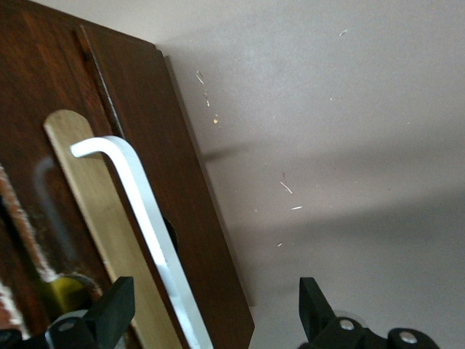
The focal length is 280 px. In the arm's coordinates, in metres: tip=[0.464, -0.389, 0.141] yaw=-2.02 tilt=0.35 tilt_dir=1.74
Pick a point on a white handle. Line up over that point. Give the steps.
White handle: pixel (120, 152)
Spot straight below the gripper: (264, 196)
Error right in the image ≈ -0.050 m
Error up in the image ≈ 0.078 m
Image right, in the arm's axes = (cos(yaw), sin(yaw)) = (cos(-2.02), sin(-2.02)) = (-0.434, -0.901)
Image up, in the arm's axes = (-sin(yaw), cos(yaw)) = (0.901, -0.434)
Move = error right × image right + error up × image up = -0.050 × (-0.434, -0.901) + 0.078 × (0.901, -0.434) = (0.092, 0.011) m
Goal = tip + move = (0.464, -0.389) + (0.092, 0.011) = (0.556, -0.378) m
Distance to move = √(0.092² + 0.011²) = 0.093 m
Lined up before the move (within 0.02 m)? 0.093 ≥ 0.02, so no
